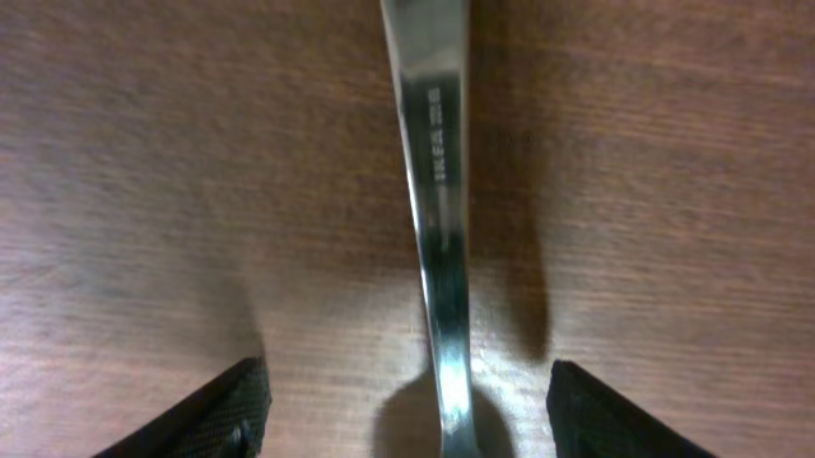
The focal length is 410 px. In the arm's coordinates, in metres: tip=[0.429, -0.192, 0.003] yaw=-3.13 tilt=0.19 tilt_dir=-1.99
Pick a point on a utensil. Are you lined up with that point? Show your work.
Utensil: at (425, 23)
Where the gripper would land: (400, 358)
Error right in the image: about 0.005 m
Error up in the image: about 0.075 m
Image right, in the arm's axes = (cos(yaw), sin(yaw)) = (cos(-3.13), sin(-3.13)) = (-1.000, -0.012)
Image up, in the arm's axes = (-sin(yaw), cos(yaw)) = (0.012, -1.000)
Move = error right * image right + error up * image up = 0.005 * (-1.000, -0.012) + 0.075 * (0.012, -1.000) = (-0.004, -0.075) m
Target = tip + move = (0.429, -0.192) + (-0.004, -0.075) = (0.425, -0.267) m
Length of the move = sqrt((-0.004)^2 + (-0.075)^2) = 0.075 m
Lined up (within 0.02 m)? 0.075 >= 0.02, so no
